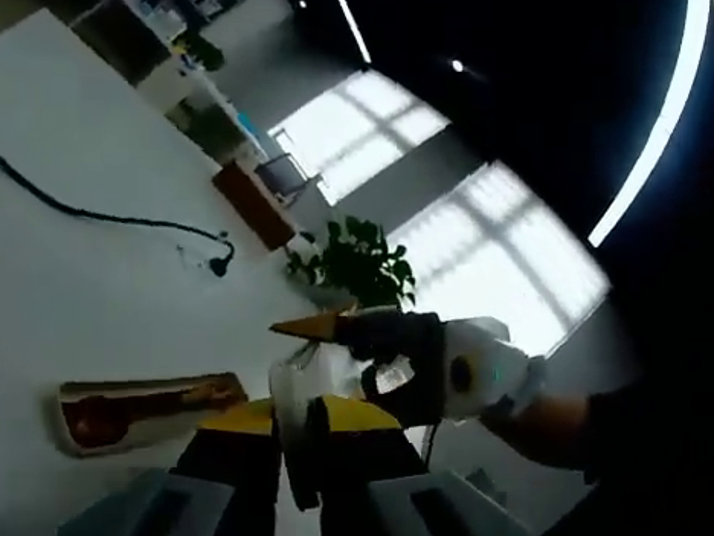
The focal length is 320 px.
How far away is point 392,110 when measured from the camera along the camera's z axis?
135.20 inches

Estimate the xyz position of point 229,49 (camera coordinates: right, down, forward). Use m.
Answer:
(-2.000, -3.620, 4.136)

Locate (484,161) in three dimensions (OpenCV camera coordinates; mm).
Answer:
(1261, -1002, 2835)

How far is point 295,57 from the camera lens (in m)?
4.678

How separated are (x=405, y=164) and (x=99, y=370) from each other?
125.61 inches

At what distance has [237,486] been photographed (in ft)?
0.182

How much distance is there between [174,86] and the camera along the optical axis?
218.6 cm

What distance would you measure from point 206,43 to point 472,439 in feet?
13.357

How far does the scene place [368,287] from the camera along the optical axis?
106.2 centimetres

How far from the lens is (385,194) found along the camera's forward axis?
9.959 feet

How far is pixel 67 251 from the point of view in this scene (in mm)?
217

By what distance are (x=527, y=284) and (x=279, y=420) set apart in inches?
104.56

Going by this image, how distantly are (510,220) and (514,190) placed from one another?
32.9 centimetres

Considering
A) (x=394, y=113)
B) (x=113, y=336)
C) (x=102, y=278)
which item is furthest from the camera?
(x=394, y=113)

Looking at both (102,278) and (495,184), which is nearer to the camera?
(102,278)

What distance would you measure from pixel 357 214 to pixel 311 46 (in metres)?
3.851

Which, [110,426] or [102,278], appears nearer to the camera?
[110,426]

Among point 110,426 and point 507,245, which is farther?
point 507,245

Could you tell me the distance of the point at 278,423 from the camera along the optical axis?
9.1cm

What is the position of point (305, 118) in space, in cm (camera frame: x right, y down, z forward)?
(-63.2, -195.7, 386.8)

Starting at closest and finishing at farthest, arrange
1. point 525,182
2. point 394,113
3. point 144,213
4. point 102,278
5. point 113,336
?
point 113,336
point 102,278
point 144,213
point 525,182
point 394,113

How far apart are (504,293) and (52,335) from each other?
2.638 m

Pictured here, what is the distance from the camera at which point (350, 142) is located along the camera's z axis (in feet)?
11.316
